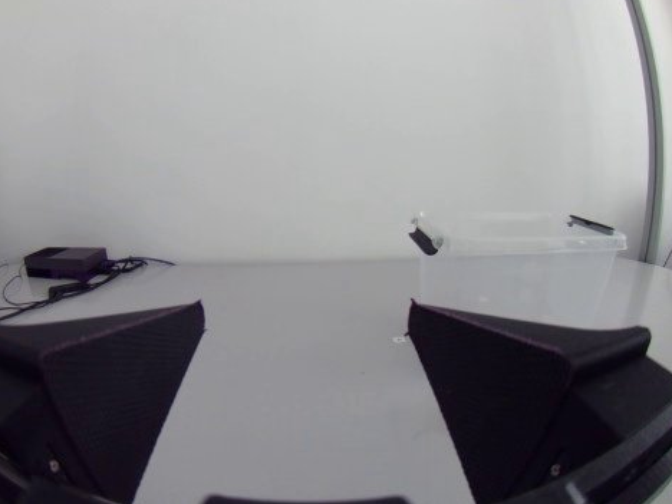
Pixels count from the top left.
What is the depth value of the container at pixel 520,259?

30.4 centimeters

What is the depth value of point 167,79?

64.5 centimeters

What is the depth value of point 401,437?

27.7 centimeters

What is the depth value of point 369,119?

73.3 centimeters

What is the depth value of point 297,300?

59.1 centimeters

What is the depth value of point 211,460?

23.6 centimeters

